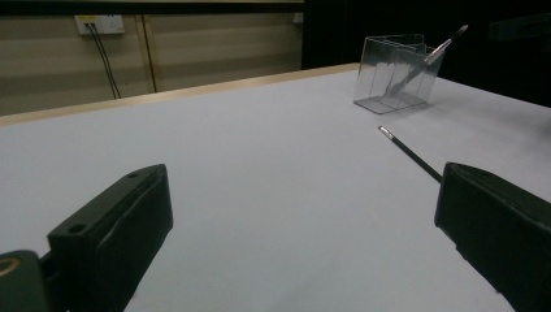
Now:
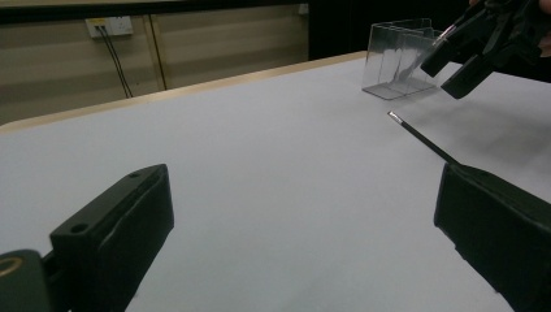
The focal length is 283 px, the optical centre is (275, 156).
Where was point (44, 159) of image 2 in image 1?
[13, 162]
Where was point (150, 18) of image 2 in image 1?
[142, 19]
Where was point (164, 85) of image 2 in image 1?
[154, 87]
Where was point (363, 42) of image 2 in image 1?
[355, 54]
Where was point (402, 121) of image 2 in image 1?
[393, 137]
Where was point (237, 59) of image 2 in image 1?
[229, 64]
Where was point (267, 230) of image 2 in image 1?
[248, 250]
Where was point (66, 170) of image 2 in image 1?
[36, 176]
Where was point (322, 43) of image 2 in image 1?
[316, 53]
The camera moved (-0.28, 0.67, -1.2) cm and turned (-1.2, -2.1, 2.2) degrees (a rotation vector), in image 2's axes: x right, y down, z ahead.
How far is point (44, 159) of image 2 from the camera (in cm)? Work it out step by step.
Same point in image 1: (13, 162)
Lens distortion: small
Without the rotation = (13, 162) rotated by (1.2, 2.1, -2.2) degrees = (32, 166)
Shift in x = 32 − 44 = -12 px
Pixels from centre = 32 − 275 = -243 px
Depth = (focal length × move right − pixels from centre × move ahead) / shift = (283 × (-0.28) − (-243) × (-1.2)) / (-12) = (-79.24 − 291.6) / (-12) = -370.84 / (-12) = 30.9 cm
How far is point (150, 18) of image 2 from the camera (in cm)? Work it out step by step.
Same point in image 1: (142, 19)
Lens distortion: small
Without the rotation = (142, 19) rotated by (1.2, 2.1, -2.2) degrees = (148, 19)
Shift in x = 148 − 150 = -2 px, too small to triangulate
Depth ≈ 131.0 cm
